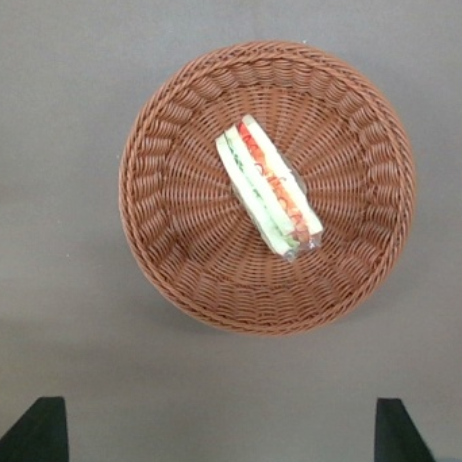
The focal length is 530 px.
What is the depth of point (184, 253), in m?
0.57
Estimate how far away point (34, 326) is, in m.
0.60
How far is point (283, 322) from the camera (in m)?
0.56
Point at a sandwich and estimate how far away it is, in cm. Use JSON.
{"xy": [270, 187], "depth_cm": 47.2}
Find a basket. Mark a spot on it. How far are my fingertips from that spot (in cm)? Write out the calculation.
Where the fingertips would meet: pixel (225, 405), depth ≈ 16.3 cm
Basket: pixel (168, 233), depth ≈ 56.3 cm
Ahead = object depth − fingertip depth = 56.3 − 16.3 = 40.0 cm
Right of the fingertips ≈ -9.1 cm
Down from the fingertips ≈ -5.8 cm
Distance = √(ahead² + right² + down²) = √(40.0² + (-9.1)² + (-5.8)²) = 41.4 cm
